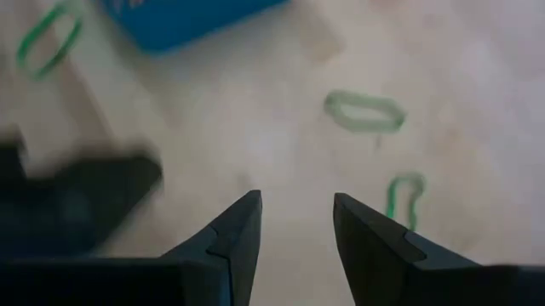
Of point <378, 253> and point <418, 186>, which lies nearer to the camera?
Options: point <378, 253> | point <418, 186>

point <378, 253>

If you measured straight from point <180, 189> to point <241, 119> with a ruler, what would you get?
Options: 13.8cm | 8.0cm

8.0cm

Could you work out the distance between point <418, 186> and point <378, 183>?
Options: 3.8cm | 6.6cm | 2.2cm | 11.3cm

3.8cm

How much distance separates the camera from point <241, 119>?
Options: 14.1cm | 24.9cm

24.9cm

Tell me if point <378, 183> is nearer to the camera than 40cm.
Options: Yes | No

Yes

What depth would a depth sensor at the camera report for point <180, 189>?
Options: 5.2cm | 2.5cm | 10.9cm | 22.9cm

22.9cm

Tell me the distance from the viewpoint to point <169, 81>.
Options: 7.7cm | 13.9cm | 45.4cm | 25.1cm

25.1cm

